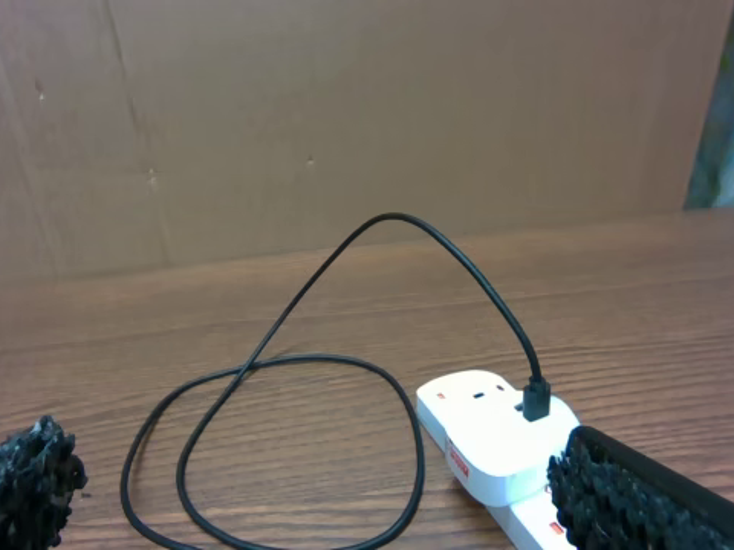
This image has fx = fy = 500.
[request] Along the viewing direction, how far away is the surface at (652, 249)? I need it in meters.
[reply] 0.611 m.
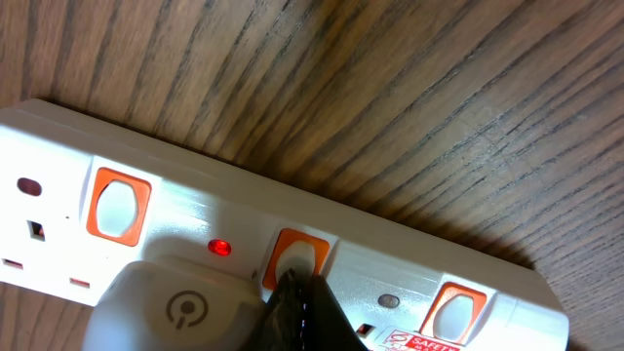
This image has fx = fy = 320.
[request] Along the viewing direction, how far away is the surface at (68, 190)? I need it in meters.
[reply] 0.092 m.
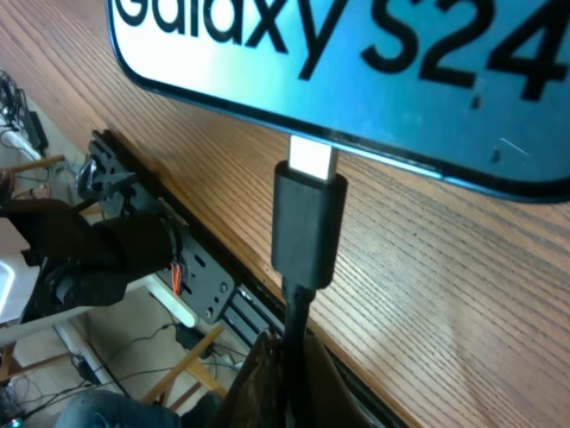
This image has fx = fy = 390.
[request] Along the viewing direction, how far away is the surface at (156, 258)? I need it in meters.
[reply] 0.359 m.
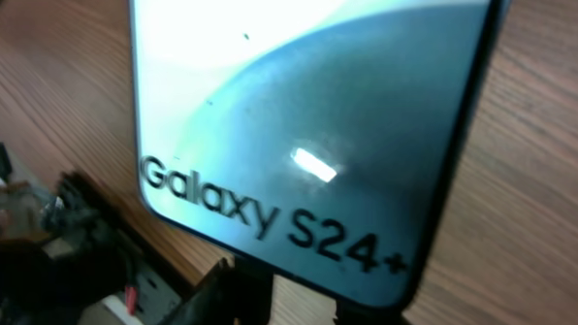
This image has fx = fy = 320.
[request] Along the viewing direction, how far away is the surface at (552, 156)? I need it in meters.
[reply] 0.230 m.
